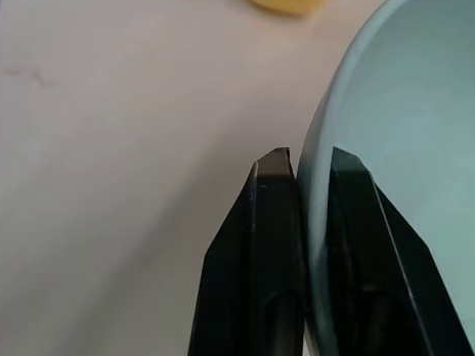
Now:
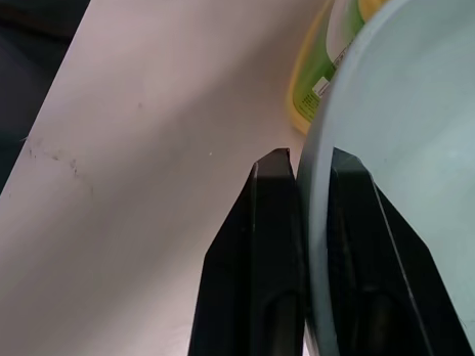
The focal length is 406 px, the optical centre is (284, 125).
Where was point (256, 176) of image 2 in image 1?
on the gripper
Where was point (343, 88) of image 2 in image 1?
moved
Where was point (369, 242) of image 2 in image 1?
on the gripper
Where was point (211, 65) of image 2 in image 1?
out of view
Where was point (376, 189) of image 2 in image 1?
on the gripper
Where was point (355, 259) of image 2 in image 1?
on the gripper
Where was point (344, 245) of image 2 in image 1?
on the gripper
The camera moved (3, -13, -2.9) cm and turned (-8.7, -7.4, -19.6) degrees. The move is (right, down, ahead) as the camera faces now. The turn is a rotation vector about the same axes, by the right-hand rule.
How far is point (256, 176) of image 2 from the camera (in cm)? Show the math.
In image 1: it moves with the camera, so can't triangulate
Depth by eye ≈ 7.6 cm
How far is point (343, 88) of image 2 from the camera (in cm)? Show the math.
In image 1: it moved, so can't triangulate
Depth by eye ≈ 7.8 cm
